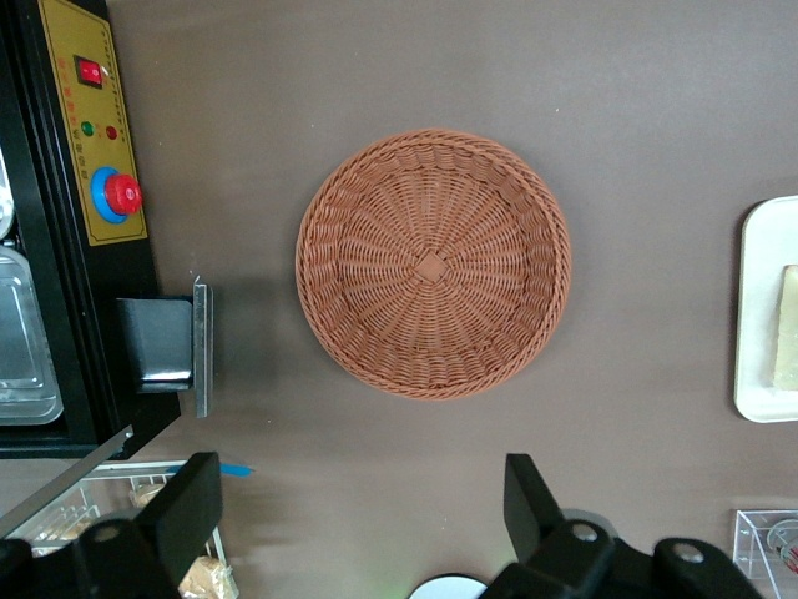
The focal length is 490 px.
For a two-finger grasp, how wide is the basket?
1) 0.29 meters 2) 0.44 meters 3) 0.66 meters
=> 1)
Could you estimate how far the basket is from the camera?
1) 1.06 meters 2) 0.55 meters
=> 2)
